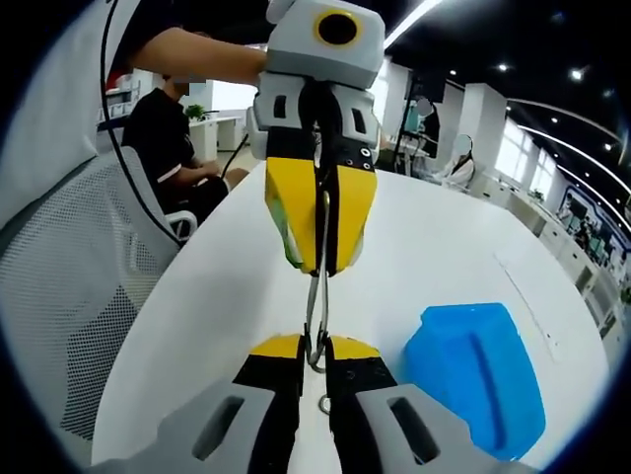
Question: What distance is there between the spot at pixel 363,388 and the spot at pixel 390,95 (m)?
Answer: 4.49m

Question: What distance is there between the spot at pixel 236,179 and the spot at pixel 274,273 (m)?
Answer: 0.74m

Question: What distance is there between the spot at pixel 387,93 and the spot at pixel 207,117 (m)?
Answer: 3.58m

